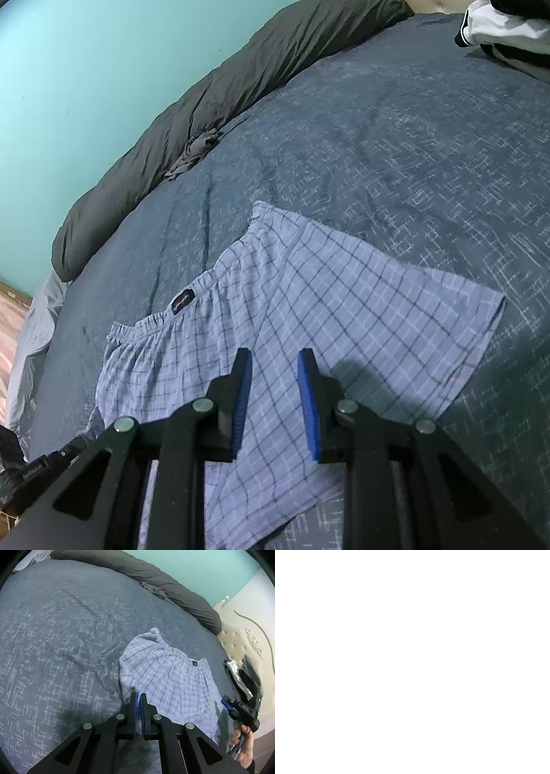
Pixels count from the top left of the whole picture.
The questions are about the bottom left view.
viewer distance to pixel x=219, y=689 (centimeters): 34
the dark duvet at x=172, y=588 distance from lens (centimeters): 64
pixel x=102, y=607 depth (centimeters): 17
deeper of pixel x=203, y=607 and the bed at x=51, y=636: pixel x=203, y=607
estimated depth of pixel x=165, y=700 (centimeters): 18
farthest of pixel x=215, y=722 and pixel x=152, y=667: pixel x=215, y=722
